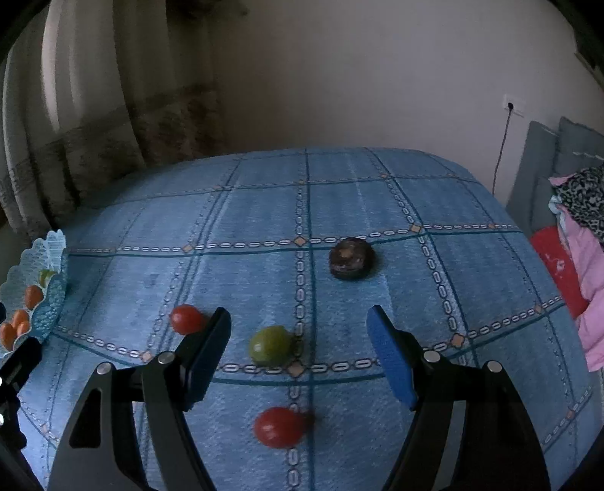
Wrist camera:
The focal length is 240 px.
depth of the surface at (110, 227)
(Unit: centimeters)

27.8 centimeters.

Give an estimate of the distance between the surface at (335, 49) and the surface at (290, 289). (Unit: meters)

1.053 meters.

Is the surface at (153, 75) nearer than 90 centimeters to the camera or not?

Yes.

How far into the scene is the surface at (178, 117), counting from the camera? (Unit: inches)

24.5 inches.

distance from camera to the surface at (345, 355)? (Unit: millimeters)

153 millimeters.

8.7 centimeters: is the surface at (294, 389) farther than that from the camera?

Yes.

